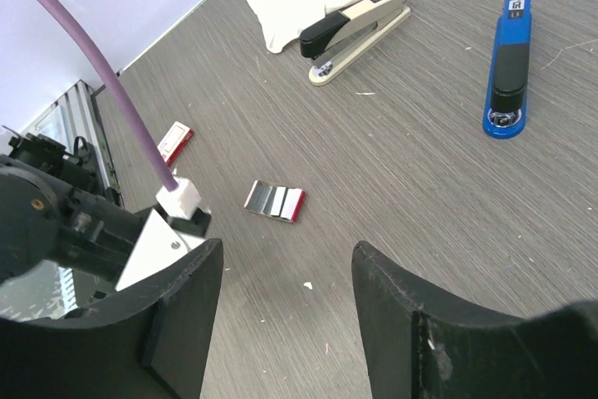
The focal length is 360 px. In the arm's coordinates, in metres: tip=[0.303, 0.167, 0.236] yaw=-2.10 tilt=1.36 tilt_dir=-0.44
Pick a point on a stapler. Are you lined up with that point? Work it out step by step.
Stapler: pixel (370, 18)
Spot straight below the gripper: (378, 323)
Offset right in the picture ≈ 0.037 m (measured in the arm's xy plane; from this camera angle, the point appears left of the landing spot)
Offset up in the picture ≈ 0.347 m
Picture right, in the arm's axes = (cos(yaw), sin(yaw)) = (cos(-2.10), sin(-2.10)) = (-0.505, -0.863)
Picture up, in the arm's axes = (-sin(yaw), cos(yaw)) = (0.863, -0.505)
Move = offset right * picture right + offset up * picture up = 0.037 * (-0.505, -0.863) + 0.347 * (0.863, -0.505) = (0.281, -0.207) m
New position = tip + move = (0.303, 0.167) + (0.281, -0.207) = (0.584, -0.040) m
Distance to move = sqrt(0.281^2 + (-0.207)^2) = 0.349 m
Lined up (within 0.02 m)? 0.349 >= 0.02, so no
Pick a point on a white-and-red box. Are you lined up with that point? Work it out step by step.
White-and-red box: pixel (180, 133)
Spot straight below the gripper: (378, 323)
Offset right in the picture ≈ -0.263 m
Offset up in the picture ≈ 0.287 m
Picture right, in the arm's axes = (cos(yaw), sin(yaw)) = (cos(-2.10), sin(-2.10)) = (-0.505, -0.863)
Picture up, in the arm's axes = (-sin(yaw), cos(yaw)) = (0.863, -0.505)
Move = offset right * picture right + offset up * picture up = -0.263 * (-0.505, -0.863) + 0.287 * (0.863, -0.505) = (0.380, 0.082) m
New position = tip + move = (0.303, 0.167) + (0.380, 0.082) = (0.683, 0.249) m
Distance to move = sqrt(0.380^2 + 0.082^2) = 0.389 m
Lined up (within 0.02 m)? 0.389 >= 0.02, so no
